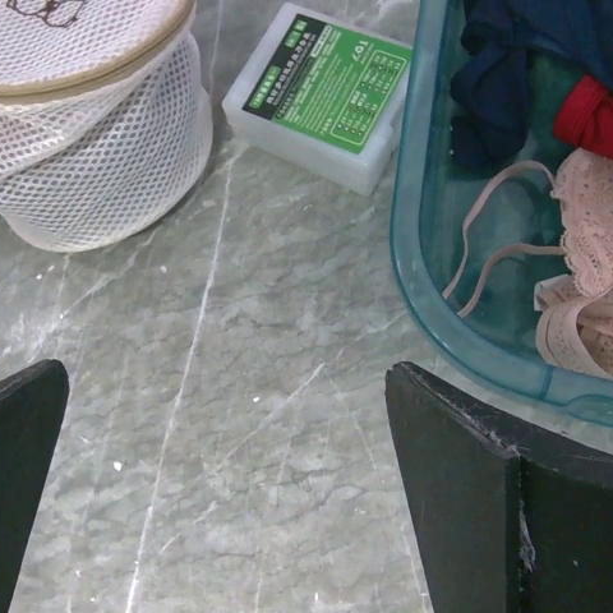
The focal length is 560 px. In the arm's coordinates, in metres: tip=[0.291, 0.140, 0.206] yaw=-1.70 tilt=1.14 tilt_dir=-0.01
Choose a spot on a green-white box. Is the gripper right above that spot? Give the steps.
Green-white box: at (319, 96)
Going straight down, the gripper lands at: (315, 415)
Error right in the picture ~ 0.013 m
Error up in the picture ~ 0.186 m
Picture right, in the arm's axes = (cos(yaw), sin(yaw)) = (cos(-1.70), sin(-1.70)) = (-0.129, -0.992)
Picture up, in the arm's axes = (-sin(yaw), cos(yaw)) = (0.992, -0.129)
Move = error right * picture right + error up * picture up = 0.013 * (-0.129, -0.992) + 0.186 * (0.992, -0.129) = (0.183, -0.037) m
New position = tip + move = (0.291, 0.140) + (0.183, -0.037) = (0.474, 0.103) m
Length of the move = sqrt(0.183**2 + (-0.037)**2) = 0.187 m
Lined up (within 0.02 m)? 0.187 >= 0.02, so no
